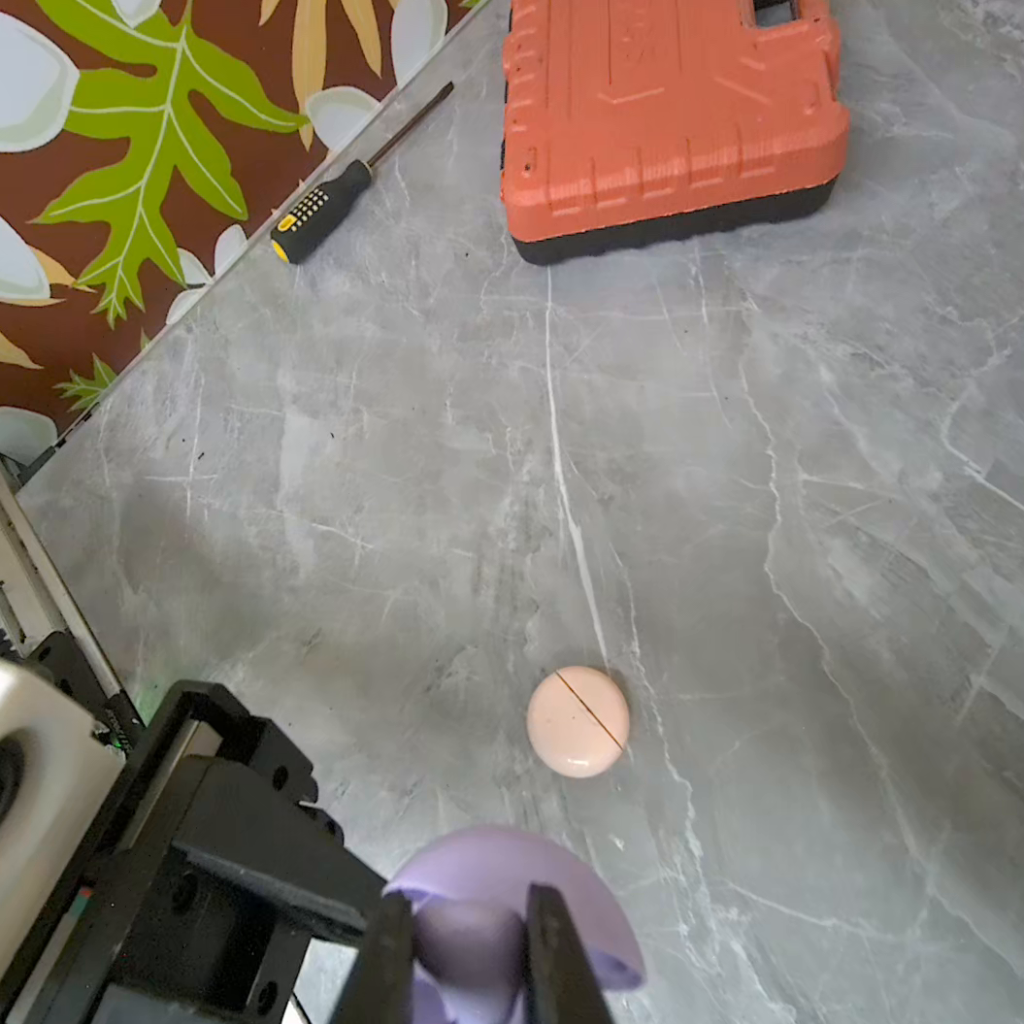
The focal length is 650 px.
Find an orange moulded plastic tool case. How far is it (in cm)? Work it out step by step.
Location: (675, 115)
Edges: (505, 120), (847, 120)
Apparent size = 847 - 505 = 342 px
True size ≈ 19.2 cm
Distance = focal length × true size / apparent size = 650 × 19.2 / 342 = 36.5 cm
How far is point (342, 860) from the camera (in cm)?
14.0
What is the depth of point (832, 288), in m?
0.37
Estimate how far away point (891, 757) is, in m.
0.29
